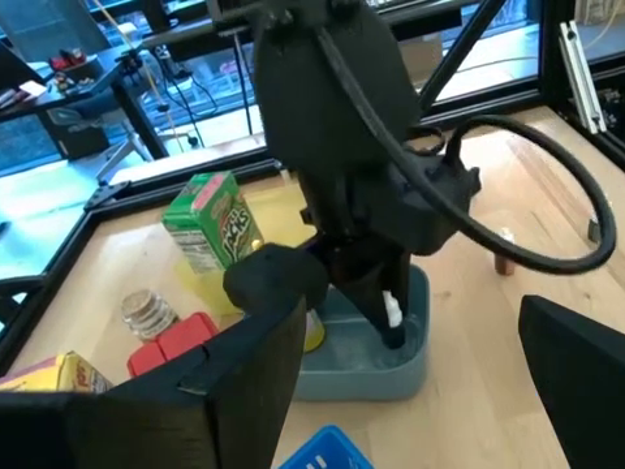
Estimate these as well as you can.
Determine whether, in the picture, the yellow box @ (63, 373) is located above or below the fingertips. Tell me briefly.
In the picture, the yellow box @ (63, 373) is below the fingertips.
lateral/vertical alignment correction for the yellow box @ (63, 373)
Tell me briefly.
20.5cm left and 11.3cm down, roughly.
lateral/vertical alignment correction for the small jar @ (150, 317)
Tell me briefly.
22.2cm left and 15.1cm down, roughly.
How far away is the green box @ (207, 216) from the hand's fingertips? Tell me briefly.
Around 31.7cm to the green box @ (207, 216).
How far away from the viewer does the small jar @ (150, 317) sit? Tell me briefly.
Around 39.9cm.
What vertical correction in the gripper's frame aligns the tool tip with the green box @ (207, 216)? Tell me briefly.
It's 5.6cm down in the gripper's frame.
